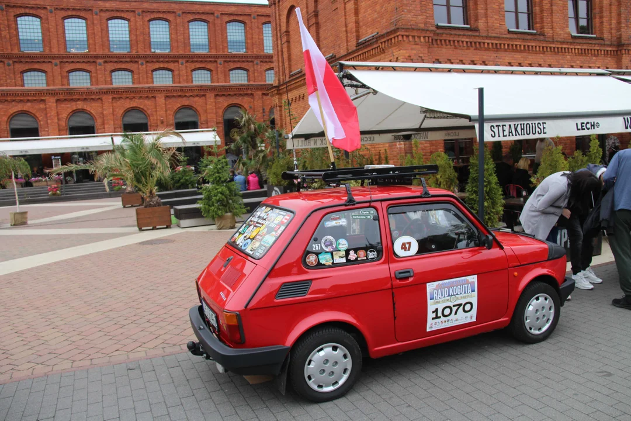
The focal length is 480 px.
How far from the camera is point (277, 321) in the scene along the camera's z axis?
3.60 meters

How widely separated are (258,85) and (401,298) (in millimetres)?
39491

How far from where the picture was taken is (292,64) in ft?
69.9

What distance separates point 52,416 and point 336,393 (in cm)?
229

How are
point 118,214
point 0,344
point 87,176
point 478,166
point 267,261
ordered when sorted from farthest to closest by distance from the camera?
point 87,176 → point 118,214 → point 478,166 → point 0,344 → point 267,261

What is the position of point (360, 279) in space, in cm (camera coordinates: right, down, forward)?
(37, 56, 388)

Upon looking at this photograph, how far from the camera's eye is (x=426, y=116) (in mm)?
10469

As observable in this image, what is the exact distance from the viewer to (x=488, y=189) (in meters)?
8.39

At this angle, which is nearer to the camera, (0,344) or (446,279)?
(446,279)

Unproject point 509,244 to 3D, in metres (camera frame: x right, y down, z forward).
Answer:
(1.89, 0.33, 4.65)

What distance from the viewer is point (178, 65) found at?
41938 millimetres

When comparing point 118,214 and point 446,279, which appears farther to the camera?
point 118,214

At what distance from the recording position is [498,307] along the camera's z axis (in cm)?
446

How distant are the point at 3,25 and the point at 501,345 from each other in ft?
151

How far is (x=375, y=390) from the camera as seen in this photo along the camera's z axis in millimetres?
4004

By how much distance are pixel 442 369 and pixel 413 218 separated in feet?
4.56

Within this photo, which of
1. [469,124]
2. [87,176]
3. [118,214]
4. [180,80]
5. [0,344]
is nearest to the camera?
[0,344]

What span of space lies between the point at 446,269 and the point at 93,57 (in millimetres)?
42861

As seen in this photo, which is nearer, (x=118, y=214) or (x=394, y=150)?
(x=394, y=150)

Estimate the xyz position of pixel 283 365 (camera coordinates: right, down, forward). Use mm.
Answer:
(-253, 1205, 3734)

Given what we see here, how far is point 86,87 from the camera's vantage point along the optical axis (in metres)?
37.5

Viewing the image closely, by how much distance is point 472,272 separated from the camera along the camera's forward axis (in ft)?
14.0

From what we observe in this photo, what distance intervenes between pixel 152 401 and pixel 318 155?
412 inches
